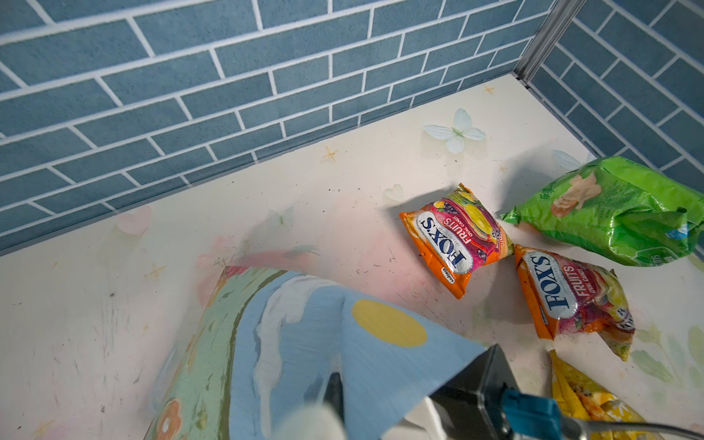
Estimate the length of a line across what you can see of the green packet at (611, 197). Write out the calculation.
True span: about 12.2 cm
Edge pixels: (592, 251), (625, 159)
Span in pixels = sqrt((625 - 592)^2 + (251 - 159)^2) = 98 px
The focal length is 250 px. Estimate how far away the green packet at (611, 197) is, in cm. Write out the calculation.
Distance from the camera = focal length * true span / span in pixels = 250 * 12.2 / 98 = 31.1 cm
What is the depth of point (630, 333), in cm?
29.0
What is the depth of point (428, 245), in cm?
34.6
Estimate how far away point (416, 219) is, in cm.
35.4
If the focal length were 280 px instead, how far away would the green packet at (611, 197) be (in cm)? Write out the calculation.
Distance from the camera = focal length * true span / span in pixels = 280 * 12.2 / 98 = 34.9 cm
